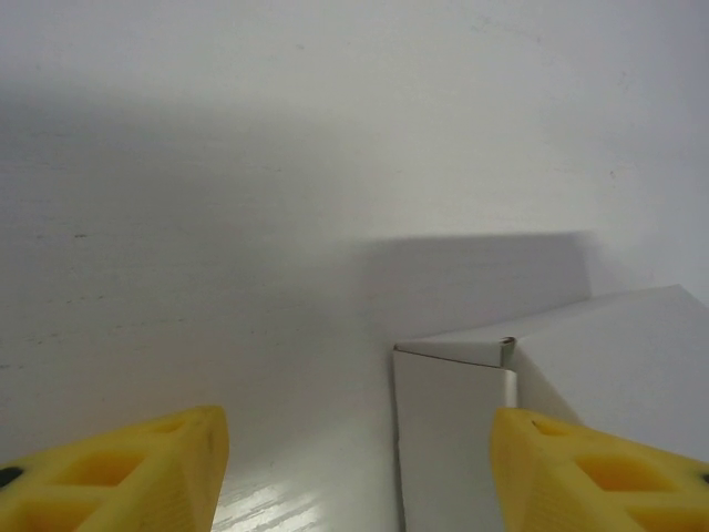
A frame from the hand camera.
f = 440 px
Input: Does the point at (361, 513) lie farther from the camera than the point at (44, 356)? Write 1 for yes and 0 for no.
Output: 1
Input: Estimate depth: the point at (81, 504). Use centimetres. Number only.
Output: 5.8
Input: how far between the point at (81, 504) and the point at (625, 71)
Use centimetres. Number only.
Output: 33.7
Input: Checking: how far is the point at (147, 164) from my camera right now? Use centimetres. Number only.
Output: 9.1
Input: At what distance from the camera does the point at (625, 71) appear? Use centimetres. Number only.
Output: 27.1
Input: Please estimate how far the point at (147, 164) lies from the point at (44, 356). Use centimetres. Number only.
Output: 4.2
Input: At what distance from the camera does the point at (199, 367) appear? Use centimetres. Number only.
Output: 9.5
